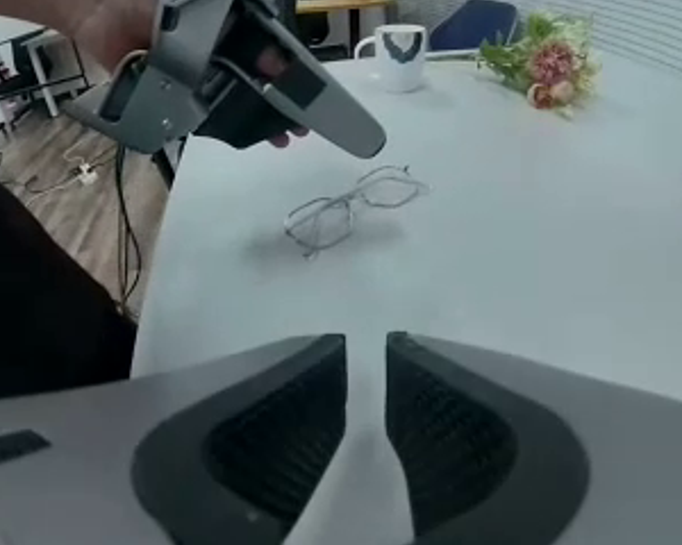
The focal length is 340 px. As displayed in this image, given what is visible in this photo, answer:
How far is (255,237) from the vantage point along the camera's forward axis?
268mm

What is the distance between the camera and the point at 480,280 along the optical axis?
0.731ft

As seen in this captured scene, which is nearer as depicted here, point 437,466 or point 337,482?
point 437,466

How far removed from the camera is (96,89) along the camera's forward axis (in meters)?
0.156

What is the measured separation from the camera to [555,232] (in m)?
0.242

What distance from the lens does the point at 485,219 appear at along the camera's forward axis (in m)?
0.261

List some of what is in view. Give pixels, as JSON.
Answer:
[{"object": "glasses", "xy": [339, 207]}]

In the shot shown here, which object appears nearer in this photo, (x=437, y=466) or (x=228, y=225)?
(x=437, y=466)

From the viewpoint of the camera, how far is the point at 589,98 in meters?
0.409

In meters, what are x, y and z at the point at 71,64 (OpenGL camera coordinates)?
(-2.811, 1.877, -2.576)

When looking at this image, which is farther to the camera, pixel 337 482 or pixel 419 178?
pixel 419 178

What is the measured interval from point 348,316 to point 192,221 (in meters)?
0.165

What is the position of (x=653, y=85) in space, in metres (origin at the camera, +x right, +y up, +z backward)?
(0.618, 0.324, -0.448)

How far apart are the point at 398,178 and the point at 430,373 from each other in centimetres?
24.7

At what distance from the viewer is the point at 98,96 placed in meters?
0.155

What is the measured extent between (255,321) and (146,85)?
0.488 ft

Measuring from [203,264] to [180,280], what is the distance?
20mm

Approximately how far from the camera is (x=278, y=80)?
6.39 inches
